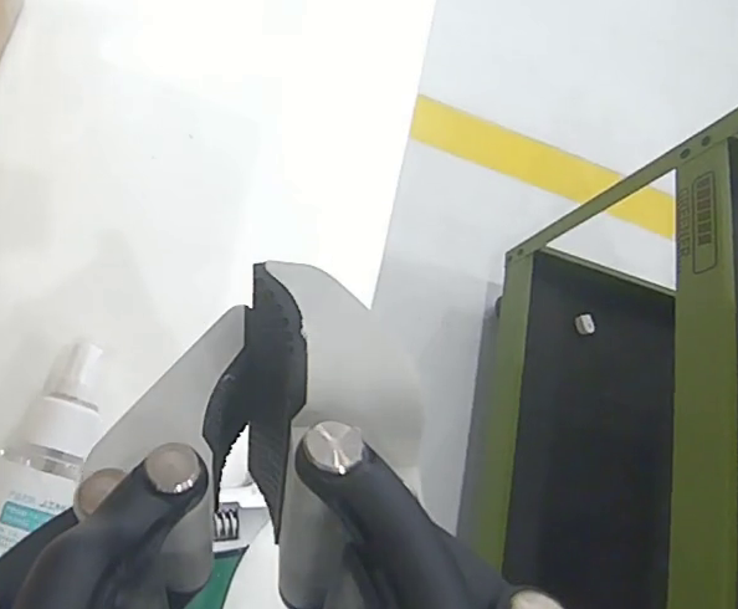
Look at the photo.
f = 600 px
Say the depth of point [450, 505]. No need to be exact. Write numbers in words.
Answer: Nine hundred sixty-four millimetres.
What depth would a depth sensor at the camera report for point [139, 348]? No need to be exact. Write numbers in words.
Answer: Two hundred fifty-nine millimetres.
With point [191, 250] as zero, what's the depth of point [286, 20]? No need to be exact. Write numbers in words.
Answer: Fifty-six millimetres.
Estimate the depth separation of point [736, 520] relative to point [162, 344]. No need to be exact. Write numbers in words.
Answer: Two hundred seventy-two millimetres.
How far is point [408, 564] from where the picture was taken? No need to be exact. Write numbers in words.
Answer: Seventy-four millimetres.
